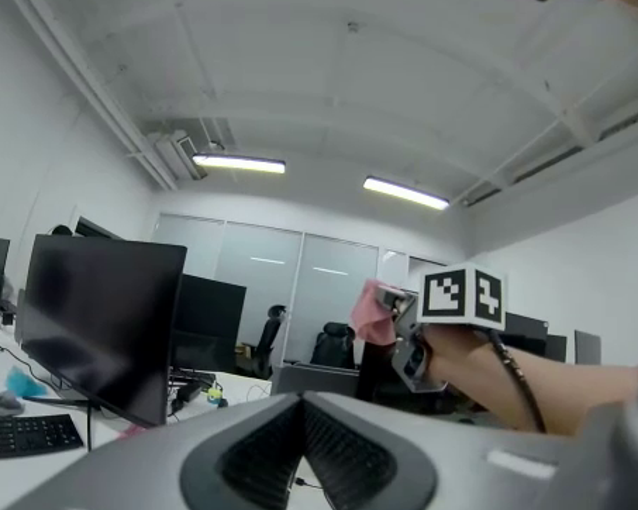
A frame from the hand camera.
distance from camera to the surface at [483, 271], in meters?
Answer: 0.208
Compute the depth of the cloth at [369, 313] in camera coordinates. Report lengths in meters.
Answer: 0.357
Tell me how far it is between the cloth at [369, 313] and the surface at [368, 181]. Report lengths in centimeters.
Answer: 248.2
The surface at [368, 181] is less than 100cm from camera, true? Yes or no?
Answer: No.
